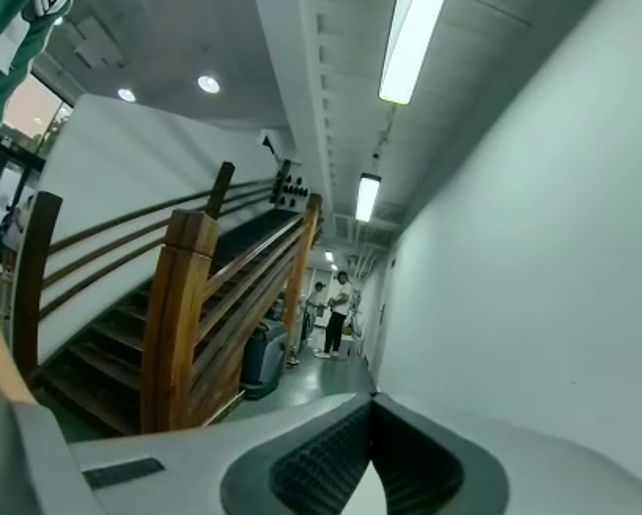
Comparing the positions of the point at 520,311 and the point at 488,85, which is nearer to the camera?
the point at 520,311

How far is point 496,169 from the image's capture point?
37.02 inches

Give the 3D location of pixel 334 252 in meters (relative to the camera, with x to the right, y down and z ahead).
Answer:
(0.235, -0.087, 4.256)

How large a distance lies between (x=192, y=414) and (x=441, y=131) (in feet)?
8.966

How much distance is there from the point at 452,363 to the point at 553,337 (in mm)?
653

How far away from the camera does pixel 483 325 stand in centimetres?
80.6

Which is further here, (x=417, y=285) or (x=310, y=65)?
(x=417, y=285)

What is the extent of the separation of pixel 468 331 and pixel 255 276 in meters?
1.558

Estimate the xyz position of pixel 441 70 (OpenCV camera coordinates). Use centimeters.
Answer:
(68.4, -120.1, 116.5)

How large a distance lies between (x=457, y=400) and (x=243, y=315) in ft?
5.706

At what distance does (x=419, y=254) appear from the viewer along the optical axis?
7.105 feet

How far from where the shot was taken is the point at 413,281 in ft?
7.136

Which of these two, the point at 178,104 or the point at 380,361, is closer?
the point at 380,361

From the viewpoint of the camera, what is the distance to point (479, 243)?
3.309 ft

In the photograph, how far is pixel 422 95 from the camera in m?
1.416

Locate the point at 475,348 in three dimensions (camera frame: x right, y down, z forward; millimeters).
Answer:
(648, 386, 817)

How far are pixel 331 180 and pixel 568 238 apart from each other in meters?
2.861

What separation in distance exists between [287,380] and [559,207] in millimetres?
2971

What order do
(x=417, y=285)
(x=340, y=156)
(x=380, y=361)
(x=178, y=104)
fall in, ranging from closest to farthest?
1. (x=417, y=285)
2. (x=340, y=156)
3. (x=380, y=361)
4. (x=178, y=104)

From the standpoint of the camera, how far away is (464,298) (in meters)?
1.034

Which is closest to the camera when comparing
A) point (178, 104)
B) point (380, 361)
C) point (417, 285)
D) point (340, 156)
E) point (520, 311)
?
point (520, 311)

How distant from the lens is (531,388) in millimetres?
449

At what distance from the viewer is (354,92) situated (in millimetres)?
1615
